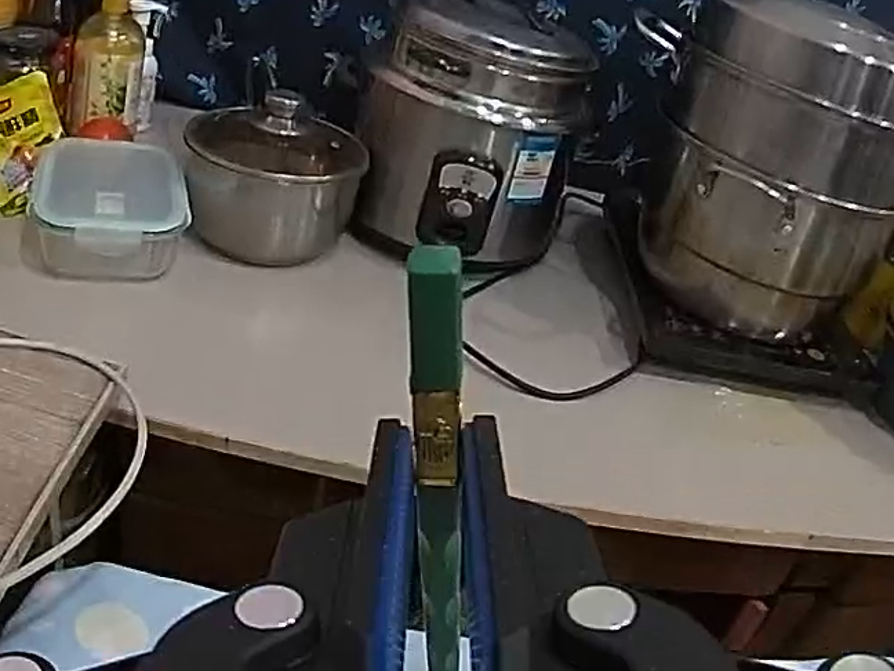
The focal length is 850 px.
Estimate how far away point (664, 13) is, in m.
1.050
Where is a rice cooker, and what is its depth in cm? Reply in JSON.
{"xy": [475, 113], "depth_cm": 82.1}
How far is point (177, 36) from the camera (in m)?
1.129
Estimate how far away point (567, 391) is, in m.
0.753
